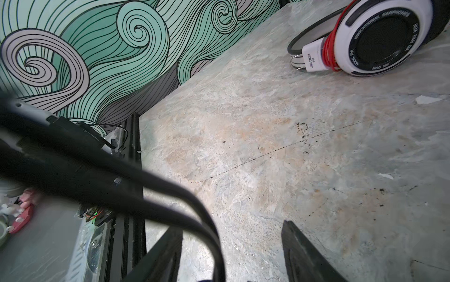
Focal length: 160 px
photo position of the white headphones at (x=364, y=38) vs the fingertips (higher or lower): higher
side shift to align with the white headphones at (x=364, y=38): right 17.4 centimeters
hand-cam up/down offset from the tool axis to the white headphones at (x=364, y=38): up 10.4 centimeters
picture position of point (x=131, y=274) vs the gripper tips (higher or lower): lower
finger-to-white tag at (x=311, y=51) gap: 28.3 centimeters
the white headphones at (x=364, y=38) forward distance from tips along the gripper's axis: 17.3 centimeters
